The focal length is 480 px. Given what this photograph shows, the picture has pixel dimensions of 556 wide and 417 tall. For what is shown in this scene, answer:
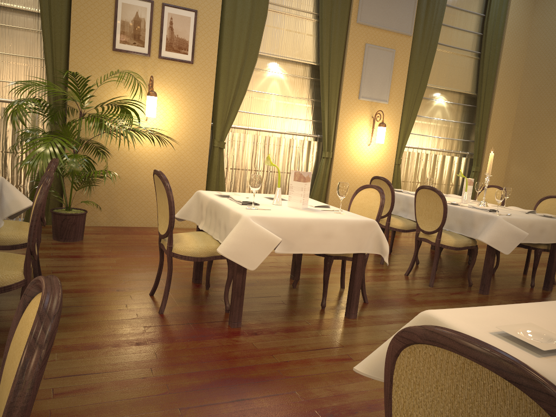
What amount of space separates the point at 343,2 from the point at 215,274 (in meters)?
4.30

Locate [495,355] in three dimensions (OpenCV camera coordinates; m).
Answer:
(0.35, 0.24, 0.78)

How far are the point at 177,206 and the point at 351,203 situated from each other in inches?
104

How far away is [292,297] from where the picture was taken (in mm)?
3880

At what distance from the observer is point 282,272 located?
4549 millimetres

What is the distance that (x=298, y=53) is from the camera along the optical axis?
21.2 ft

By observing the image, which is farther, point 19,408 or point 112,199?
point 112,199

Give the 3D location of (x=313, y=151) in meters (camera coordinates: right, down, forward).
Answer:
(0.51, -0.81, 6.90)

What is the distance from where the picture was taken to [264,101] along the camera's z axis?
21.3 ft

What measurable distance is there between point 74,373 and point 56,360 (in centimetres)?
18

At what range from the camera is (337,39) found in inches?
259

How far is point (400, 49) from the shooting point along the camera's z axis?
700cm

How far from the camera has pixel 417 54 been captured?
7154 mm

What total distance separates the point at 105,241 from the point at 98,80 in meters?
1.84

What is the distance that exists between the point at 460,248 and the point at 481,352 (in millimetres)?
4087

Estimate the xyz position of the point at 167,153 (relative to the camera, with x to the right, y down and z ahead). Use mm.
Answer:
(-1342, -663, 5847)

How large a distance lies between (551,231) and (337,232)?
2.71 metres

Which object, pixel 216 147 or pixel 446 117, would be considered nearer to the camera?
pixel 216 147

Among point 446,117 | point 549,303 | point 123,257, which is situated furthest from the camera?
point 446,117

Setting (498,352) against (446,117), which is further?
(446,117)

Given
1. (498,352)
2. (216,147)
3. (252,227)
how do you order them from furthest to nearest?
(216,147), (252,227), (498,352)

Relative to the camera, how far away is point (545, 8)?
7774mm

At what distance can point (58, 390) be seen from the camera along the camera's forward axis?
222 centimetres
